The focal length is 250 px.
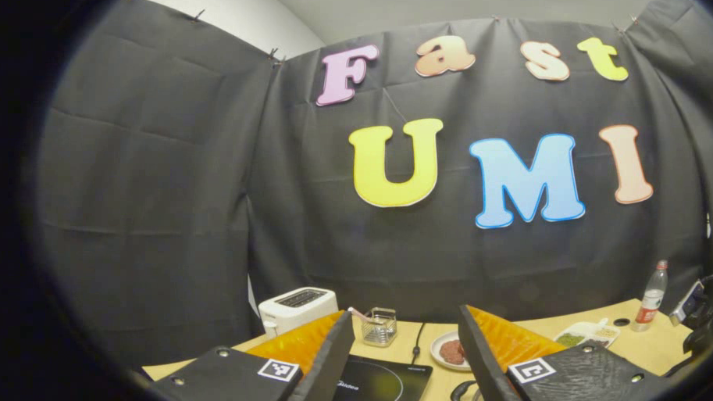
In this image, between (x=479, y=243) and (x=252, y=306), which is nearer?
(x=479, y=243)

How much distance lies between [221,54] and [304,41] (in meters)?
1.414

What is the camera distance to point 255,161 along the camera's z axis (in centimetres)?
112.7

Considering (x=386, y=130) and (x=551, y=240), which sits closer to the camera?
(x=551, y=240)

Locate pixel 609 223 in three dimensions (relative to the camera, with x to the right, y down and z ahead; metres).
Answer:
(0.809, 0.110, 0.496)

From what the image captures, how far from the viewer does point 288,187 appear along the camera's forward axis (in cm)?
103.3

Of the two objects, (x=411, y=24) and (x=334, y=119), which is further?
(x=411, y=24)

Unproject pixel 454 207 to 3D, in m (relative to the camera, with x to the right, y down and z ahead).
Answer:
(0.315, 0.028, 0.759)

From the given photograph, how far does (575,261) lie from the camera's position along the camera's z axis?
546mm

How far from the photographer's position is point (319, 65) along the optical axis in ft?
3.628

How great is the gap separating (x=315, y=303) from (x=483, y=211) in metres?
0.596

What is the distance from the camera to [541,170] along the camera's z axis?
63.8 centimetres

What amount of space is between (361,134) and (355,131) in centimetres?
3.1

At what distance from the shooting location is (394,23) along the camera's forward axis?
1918 mm

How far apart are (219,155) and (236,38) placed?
2.791ft

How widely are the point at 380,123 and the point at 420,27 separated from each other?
646mm

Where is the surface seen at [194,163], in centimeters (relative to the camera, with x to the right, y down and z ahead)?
(-69.0, -15.5, 87.9)

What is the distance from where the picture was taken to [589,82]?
21.47 inches

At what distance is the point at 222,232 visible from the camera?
93.3 cm

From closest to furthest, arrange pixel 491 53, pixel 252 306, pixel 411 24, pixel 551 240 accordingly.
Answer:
pixel 551 240 < pixel 491 53 < pixel 252 306 < pixel 411 24

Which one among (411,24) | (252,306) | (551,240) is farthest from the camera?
(411,24)

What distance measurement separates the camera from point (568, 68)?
58.7 cm

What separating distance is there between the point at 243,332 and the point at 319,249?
0.574m
